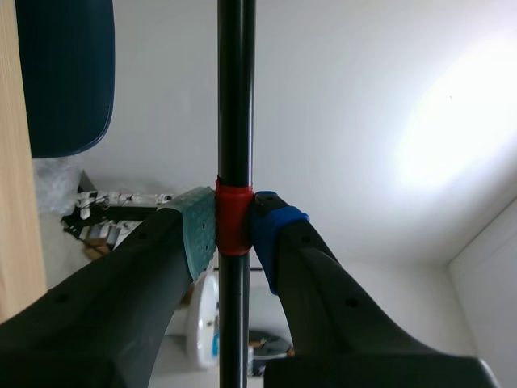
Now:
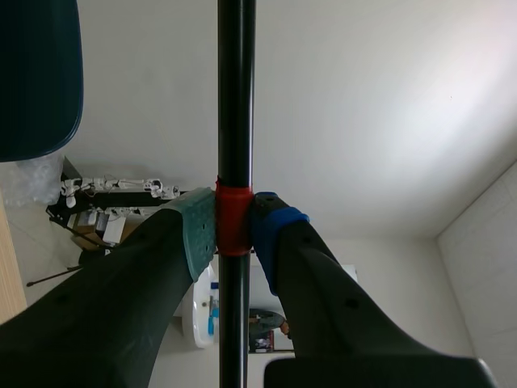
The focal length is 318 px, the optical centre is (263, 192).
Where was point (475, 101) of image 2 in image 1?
[483, 126]
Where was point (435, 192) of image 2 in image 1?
[445, 217]
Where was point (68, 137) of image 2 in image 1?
[97, 139]
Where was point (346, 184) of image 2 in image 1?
[356, 206]
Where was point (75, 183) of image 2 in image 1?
[91, 195]
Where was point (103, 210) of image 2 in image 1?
[116, 223]
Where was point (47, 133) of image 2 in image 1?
[78, 133]
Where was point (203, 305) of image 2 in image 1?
[208, 324]
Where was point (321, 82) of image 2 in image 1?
[332, 104]
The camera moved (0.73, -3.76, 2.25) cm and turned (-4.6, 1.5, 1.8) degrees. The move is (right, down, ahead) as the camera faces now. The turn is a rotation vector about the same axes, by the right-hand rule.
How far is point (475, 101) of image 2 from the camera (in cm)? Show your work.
Match in image 1: (483, 126)
Lens distortion: small
With the camera's turn undone = (483, 126) rotated by (4.6, -1.5, -1.8) degrees = (473, 93)
Shift in y = 93 - 101 = -8 px, too small to triangulate
Depth by eye ~ 129.6 cm
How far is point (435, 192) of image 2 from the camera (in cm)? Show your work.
Match in image 1: (445, 217)
Lens distortion: small
With the camera's turn undone = (445, 217) rotated by (4.6, -1.5, -1.8) degrees = (434, 186)
Shift in y = 186 - 192 = -6 px, too small to triangulate
Depth by eye ~ 181.4 cm
